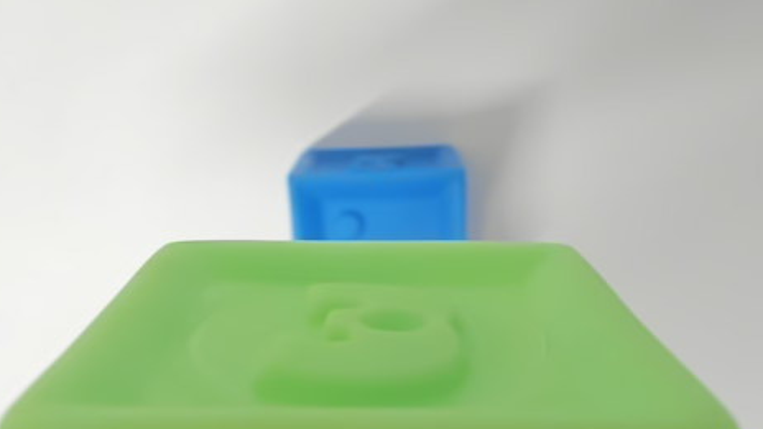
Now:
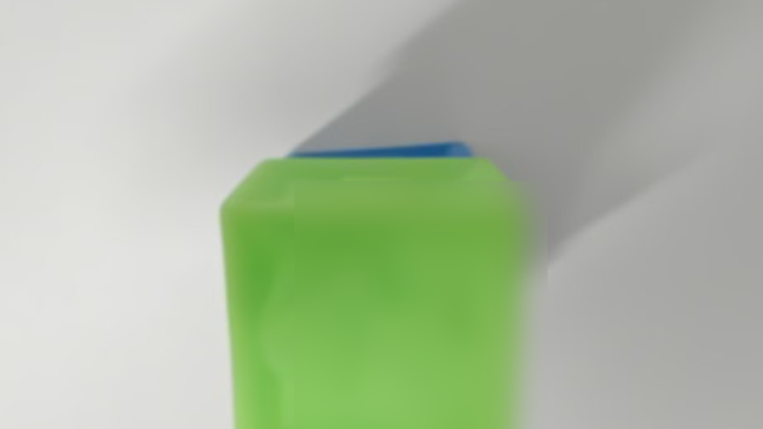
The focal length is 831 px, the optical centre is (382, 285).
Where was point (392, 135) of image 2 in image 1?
[392, 137]
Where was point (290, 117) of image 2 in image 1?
[307, 120]
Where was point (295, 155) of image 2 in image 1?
[310, 152]
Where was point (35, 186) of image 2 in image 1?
[90, 173]
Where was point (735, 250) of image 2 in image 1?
[678, 241]
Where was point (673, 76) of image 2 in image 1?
[627, 94]
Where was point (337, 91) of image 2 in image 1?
[347, 99]
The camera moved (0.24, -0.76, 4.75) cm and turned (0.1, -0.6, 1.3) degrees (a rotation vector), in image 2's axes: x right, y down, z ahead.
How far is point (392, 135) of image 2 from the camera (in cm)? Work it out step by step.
Same point in image 1: (392, 137)
Lens distortion: small
Corrected for the turn = (392, 137) rotated by (-0.1, 0.6, -1.3) degrees = (397, 138)
Parallax in x = 397 - 392 = 5 px, too small to triangulate
Depth: about 24.6 cm
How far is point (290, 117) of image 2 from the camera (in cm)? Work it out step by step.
Same point in image 1: (307, 120)
Lens distortion: small
Corrected for the turn = (307, 120) rotated by (-0.1, 0.6, -1.3) degrees = (312, 123)
Parallax in x = 312 - 290 = 22 px
Pixels from centre = 312 - 382 = -70 px
Depth = (focal length * move right - pixels from centre * move ahead) / parallax = (831 * 0.24 - (-70) * 4.75) / 22 = (199.44 - (-332.5)) / 22 = 531.94 / 22 = 24.2 cm
